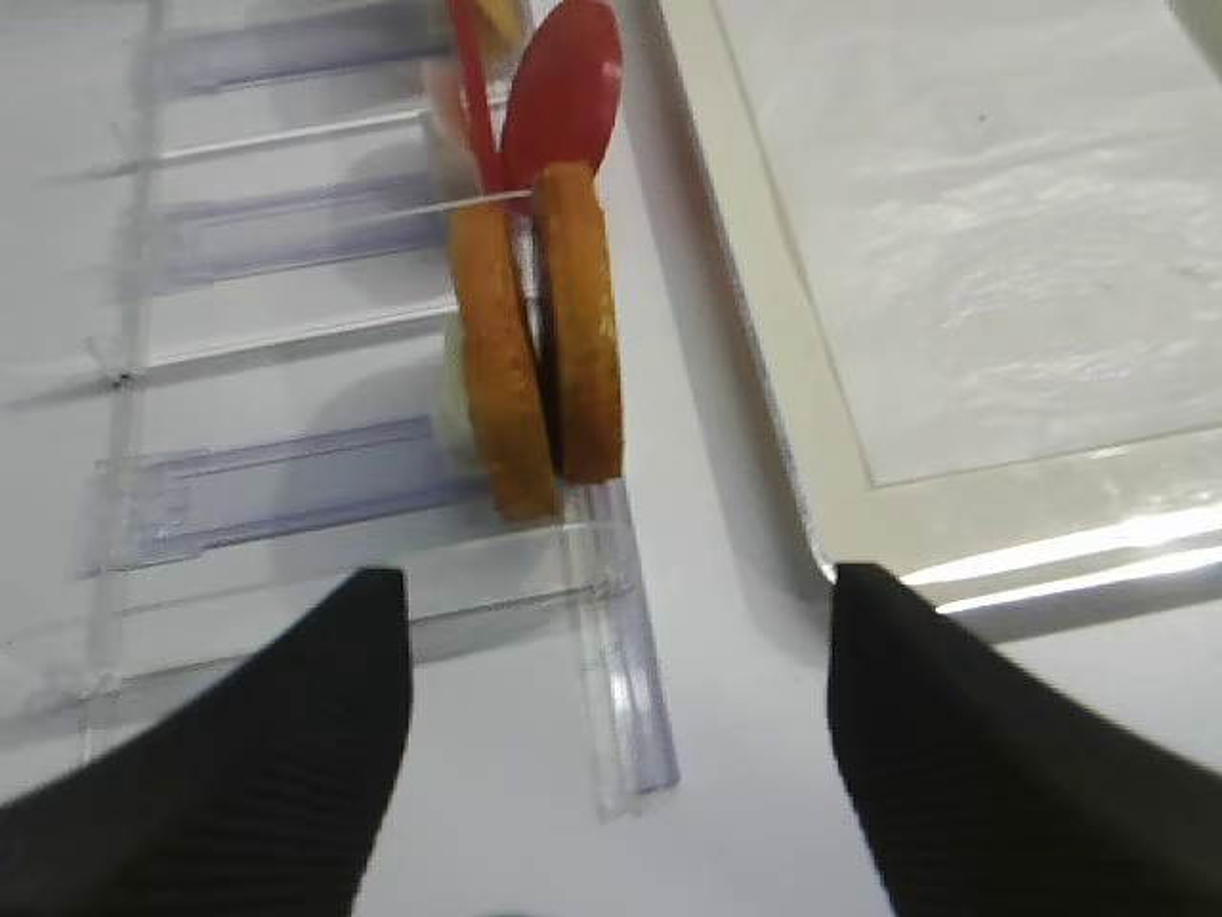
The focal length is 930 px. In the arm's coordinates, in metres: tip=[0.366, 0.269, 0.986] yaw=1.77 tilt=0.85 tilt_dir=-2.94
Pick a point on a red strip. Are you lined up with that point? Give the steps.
Red strip: pixel (485, 157)
Spot straight below the gripper: (616, 787)
Gap right in the picture ~ -0.044 m
Gap up in the picture ~ 0.201 m
Picture right, in the arm's axes = (cos(yaw), sin(yaw)) = (cos(1.77), sin(1.77)) = (-0.198, 0.980)
Picture up, in the arm's axes = (-sin(yaw), cos(yaw)) = (-0.980, -0.198)
Move = gap right * picture right + gap up * picture up = -0.044 * (-0.198, 0.980) + 0.201 * (-0.980, -0.198) = (-0.188, -0.083) m
Target = tip + move = (0.366, 0.269) + (-0.188, -0.083) = (0.178, 0.186) m
Distance to move = sqrt((-0.188)**2 + (-0.083)**2) = 0.206 m
Lined up (within 0.02 m)? 0.206 >= 0.02, so no
